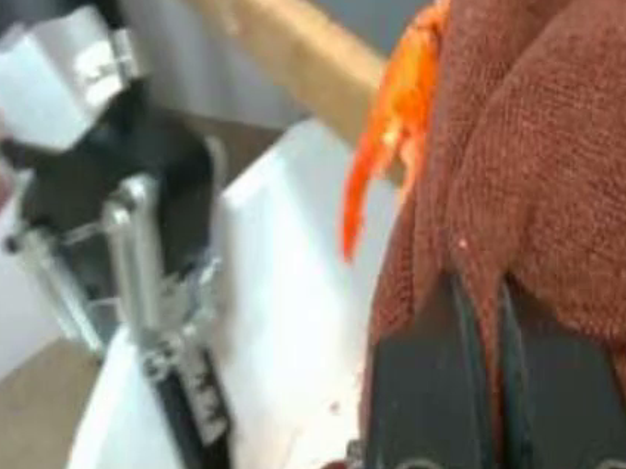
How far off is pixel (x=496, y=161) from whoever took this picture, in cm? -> 12.6
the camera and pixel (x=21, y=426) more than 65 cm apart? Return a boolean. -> true
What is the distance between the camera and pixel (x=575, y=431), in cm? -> 9.3
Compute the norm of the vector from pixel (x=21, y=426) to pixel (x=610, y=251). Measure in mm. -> 1119
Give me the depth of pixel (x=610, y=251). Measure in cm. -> 12.0
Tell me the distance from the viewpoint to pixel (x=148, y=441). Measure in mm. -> 283
